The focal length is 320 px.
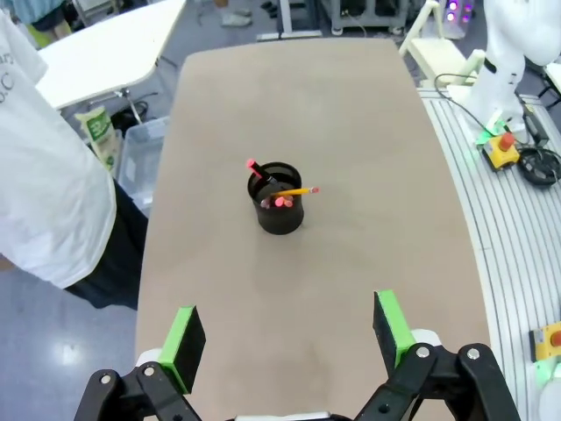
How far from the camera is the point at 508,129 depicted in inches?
28.59

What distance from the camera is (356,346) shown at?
45.5cm

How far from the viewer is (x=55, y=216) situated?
0.537 meters

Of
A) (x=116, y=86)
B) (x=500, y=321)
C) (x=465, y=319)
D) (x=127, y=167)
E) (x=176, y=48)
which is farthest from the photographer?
(x=176, y=48)

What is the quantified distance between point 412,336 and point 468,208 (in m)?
0.706

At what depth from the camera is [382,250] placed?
1.709 feet

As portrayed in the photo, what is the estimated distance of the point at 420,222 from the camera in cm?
53.6

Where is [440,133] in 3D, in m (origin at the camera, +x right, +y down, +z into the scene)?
(0.435, -0.230, 0.785)

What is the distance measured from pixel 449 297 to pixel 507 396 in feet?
1.524

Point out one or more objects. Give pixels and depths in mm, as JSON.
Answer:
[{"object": "pens", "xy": [294, 191], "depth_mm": 463}, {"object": "holder", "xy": [278, 202], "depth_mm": 448}]

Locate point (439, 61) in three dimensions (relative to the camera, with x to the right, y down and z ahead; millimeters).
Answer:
(614, -608, 1040)

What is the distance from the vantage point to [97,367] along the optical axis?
1.324 meters

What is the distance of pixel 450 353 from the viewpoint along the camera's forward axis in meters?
0.096

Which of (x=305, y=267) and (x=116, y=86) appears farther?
(x=116, y=86)

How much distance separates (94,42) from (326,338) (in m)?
1.331

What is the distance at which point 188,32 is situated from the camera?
102.46 inches

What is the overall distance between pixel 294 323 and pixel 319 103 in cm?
47.0

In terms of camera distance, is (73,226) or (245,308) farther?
(73,226)
